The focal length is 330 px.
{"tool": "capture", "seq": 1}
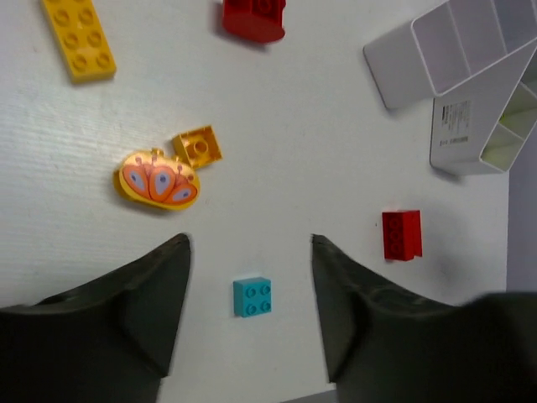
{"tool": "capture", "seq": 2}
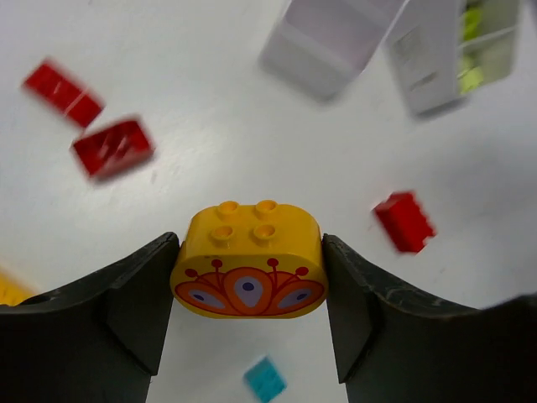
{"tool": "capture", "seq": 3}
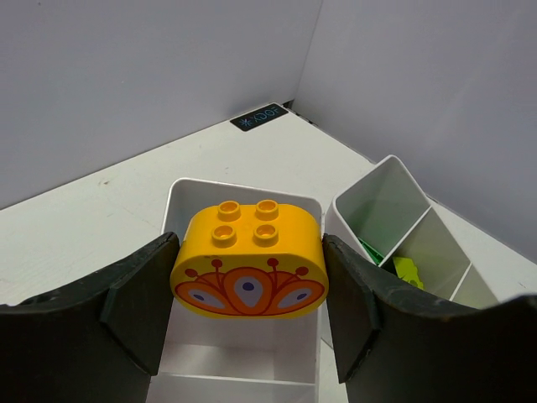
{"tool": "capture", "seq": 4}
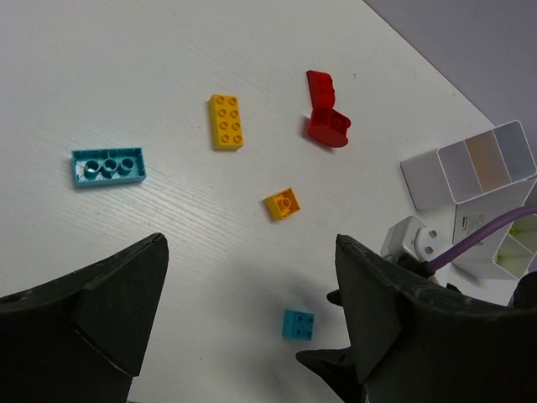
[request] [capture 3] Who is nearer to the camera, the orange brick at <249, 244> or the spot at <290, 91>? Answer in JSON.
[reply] {"result": "orange brick at <249, 244>"}
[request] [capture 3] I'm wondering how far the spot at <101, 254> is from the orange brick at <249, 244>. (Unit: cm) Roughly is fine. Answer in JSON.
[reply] {"result_cm": 23}
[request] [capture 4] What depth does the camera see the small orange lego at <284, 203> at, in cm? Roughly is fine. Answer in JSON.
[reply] {"result_cm": 42}
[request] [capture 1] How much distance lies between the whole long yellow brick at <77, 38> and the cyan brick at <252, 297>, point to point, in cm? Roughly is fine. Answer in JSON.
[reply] {"result_cm": 25}
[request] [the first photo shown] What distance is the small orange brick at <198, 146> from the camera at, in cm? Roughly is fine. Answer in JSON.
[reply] {"result_cm": 29}
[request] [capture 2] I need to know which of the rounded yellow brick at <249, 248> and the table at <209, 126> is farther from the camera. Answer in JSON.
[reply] {"result": "table"}
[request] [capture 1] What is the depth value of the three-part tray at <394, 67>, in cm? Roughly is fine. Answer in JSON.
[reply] {"result_cm": 41}
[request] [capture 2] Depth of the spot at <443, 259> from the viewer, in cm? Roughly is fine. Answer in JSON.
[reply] {"result_cm": 42}
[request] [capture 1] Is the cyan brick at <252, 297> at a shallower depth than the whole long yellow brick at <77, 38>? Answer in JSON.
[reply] {"result": false}
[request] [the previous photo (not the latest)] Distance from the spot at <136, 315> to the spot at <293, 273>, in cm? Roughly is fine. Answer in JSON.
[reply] {"result_cm": 6}
